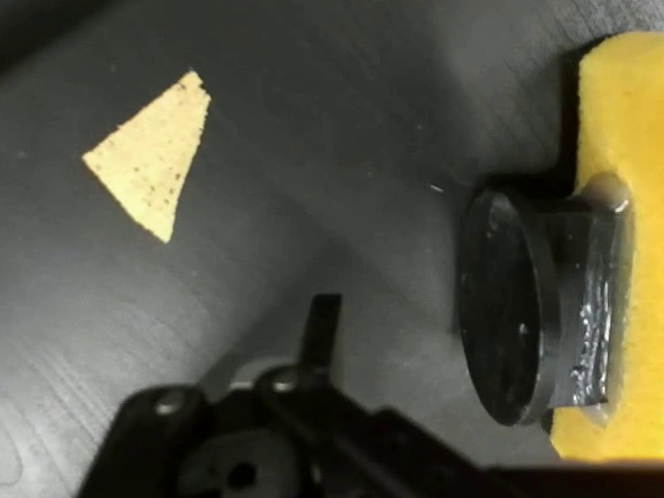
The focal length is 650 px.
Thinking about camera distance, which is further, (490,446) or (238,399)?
(490,446)

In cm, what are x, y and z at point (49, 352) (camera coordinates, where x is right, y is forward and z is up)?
(-10.3, 24.8, -3.8)

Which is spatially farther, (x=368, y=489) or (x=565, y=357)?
(x=565, y=357)

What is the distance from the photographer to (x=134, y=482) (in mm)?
92

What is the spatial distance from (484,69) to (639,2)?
0.053 metres

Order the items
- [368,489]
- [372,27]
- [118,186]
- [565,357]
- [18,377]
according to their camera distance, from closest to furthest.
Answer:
1. [368,489]
2. [565,357]
3. [372,27]
4. [118,186]
5. [18,377]

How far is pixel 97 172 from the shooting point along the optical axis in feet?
0.745

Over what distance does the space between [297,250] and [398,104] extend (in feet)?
0.202

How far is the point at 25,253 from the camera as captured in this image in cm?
23.8

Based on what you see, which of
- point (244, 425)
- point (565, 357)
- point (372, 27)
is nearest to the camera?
point (244, 425)

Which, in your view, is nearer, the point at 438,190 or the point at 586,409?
the point at 586,409

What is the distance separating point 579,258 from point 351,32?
0.333 ft

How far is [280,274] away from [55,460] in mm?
118

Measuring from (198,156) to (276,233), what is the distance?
3.7 cm

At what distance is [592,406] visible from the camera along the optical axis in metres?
0.175

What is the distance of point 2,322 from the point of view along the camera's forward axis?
0.809 ft

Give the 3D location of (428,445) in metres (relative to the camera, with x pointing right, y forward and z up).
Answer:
(0.014, 0.090, -0.028)

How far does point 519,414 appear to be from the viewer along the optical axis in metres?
0.171

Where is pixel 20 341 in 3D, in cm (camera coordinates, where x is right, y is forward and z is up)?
(-11.3, 24.8, -3.4)

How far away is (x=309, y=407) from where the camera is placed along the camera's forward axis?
0.108 meters

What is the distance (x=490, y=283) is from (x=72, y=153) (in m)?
0.145

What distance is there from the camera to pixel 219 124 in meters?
0.219

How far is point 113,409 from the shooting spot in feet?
0.831
